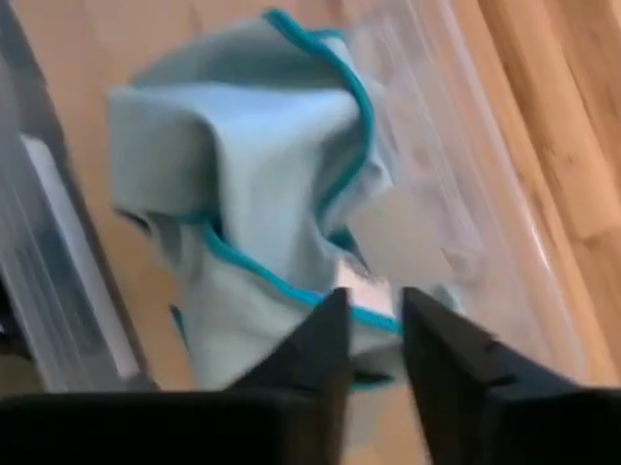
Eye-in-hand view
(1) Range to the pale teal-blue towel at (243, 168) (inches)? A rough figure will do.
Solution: 5
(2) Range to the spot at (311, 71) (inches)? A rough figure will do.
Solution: 7
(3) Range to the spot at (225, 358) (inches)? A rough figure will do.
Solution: 6
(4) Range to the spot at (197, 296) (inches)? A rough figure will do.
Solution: 6
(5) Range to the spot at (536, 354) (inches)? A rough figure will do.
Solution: 11
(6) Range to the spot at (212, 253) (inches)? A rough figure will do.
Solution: 5
